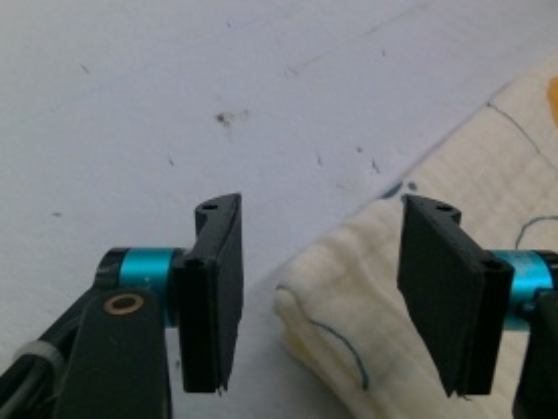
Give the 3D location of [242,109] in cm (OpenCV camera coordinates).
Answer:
(-1.4, -3.8, 16.8)

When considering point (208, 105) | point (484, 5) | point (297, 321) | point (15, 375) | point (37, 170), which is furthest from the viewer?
point (484, 5)

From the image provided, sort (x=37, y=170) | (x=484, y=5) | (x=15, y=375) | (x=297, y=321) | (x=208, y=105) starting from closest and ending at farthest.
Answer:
(x=15, y=375), (x=297, y=321), (x=37, y=170), (x=208, y=105), (x=484, y=5)

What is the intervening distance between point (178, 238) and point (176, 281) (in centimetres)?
6.3

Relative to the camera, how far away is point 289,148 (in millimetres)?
160

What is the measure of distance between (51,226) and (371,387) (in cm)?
10.1

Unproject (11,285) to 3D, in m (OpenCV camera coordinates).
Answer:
(-0.073, 0.021, 0.119)

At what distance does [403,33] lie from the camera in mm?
211

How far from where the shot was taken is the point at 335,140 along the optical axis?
0.543ft

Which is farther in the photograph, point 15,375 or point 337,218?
point 337,218

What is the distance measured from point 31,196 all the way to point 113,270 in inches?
2.97

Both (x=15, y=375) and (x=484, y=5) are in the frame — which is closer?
(x=15, y=375)

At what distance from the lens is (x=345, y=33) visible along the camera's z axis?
205 millimetres

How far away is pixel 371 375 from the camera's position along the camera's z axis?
110mm

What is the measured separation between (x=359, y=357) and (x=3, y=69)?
16.2cm

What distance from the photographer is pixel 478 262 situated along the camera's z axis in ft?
0.24

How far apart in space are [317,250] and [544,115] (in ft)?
0.40

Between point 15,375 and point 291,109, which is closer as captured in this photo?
point 15,375

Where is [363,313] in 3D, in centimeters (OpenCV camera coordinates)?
(2.1, 2.6, 10.8)

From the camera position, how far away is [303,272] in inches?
4.58

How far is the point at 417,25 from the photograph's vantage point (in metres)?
0.22

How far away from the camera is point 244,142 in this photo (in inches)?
6.26

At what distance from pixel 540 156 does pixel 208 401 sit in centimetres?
14.8
